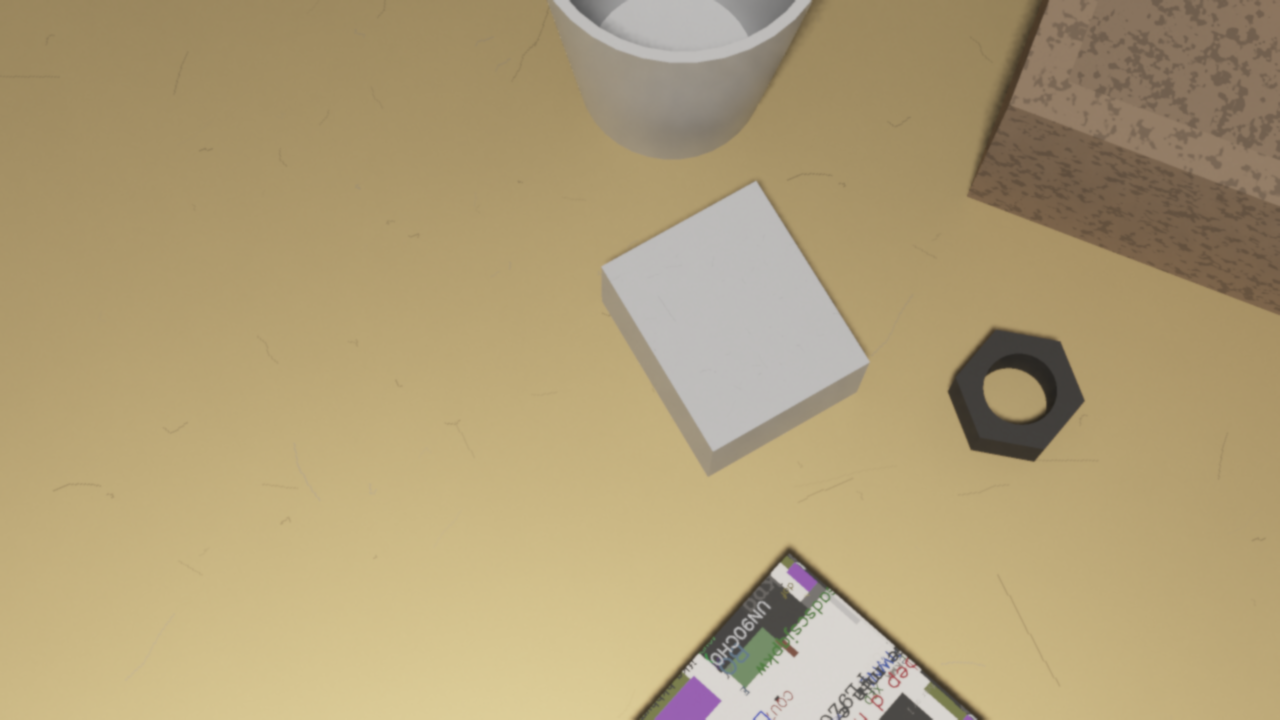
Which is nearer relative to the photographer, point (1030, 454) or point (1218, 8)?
point (1030, 454)

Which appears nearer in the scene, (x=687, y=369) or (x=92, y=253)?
(x=687, y=369)

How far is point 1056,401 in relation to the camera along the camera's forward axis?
642 mm

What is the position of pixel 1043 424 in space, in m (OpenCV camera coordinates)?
(0.113, 0.018, 0.640)

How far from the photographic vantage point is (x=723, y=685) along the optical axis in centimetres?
61.4

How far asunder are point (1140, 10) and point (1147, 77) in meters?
0.022

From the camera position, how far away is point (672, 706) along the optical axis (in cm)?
61.2

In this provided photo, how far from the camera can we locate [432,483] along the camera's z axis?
0.651m

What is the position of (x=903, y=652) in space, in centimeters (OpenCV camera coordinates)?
(7.4, 8.2, 64.1)

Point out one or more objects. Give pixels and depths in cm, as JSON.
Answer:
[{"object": "nut", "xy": [1032, 362], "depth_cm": 65.1}]

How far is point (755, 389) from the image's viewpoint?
0.624 m

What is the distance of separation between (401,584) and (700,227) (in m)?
0.131

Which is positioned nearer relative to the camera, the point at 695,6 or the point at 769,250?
the point at 769,250

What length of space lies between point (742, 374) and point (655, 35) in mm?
119

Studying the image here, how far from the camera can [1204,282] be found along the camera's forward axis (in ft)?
2.185

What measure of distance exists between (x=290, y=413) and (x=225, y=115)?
0.094 metres

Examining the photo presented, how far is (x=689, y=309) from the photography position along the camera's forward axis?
63.0 cm

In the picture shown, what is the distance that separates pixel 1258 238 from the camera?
621 millimetres
